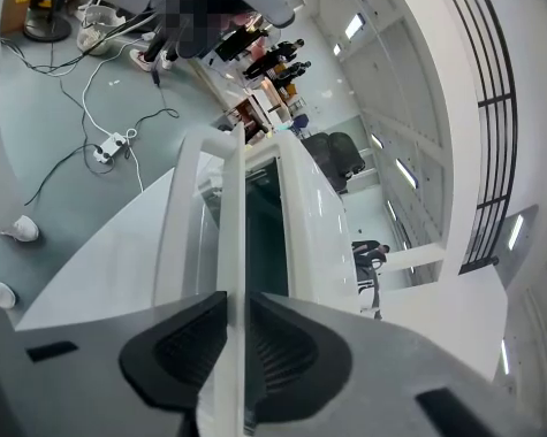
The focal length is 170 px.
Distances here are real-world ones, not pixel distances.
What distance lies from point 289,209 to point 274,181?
0.10 meters

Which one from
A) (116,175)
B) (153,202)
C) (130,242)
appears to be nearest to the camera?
(130,242)

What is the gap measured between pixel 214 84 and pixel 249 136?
1885 mm

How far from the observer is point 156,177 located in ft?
3.15

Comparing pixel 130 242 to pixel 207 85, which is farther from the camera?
pixel 207 85

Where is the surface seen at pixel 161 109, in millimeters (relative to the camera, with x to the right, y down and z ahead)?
(-901, -918, 1091)

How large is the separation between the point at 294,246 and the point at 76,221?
102.0cm

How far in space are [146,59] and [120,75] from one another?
35.6cm

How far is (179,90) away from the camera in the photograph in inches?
51.98

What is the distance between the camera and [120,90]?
766 millimetres

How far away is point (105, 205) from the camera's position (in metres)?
0.65

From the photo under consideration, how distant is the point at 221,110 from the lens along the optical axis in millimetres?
1913

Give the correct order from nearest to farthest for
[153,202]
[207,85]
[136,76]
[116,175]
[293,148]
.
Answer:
[293,148], [153,202], [116,175], [136,76], [207,85]

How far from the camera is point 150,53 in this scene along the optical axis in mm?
892

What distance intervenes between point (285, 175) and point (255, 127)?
1.18m

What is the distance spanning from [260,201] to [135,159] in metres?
1.09

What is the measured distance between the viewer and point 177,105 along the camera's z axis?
1266 mm

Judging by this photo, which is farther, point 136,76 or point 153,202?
point 136,76

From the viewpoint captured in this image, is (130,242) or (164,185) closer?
(130,242)

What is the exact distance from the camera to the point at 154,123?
1014 millimetres

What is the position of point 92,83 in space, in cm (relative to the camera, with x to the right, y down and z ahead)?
(-119.0, -93.7, 57.2)

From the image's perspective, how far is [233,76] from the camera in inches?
119.26

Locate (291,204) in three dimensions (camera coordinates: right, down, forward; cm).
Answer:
(1.8, -1.4, 16.6)
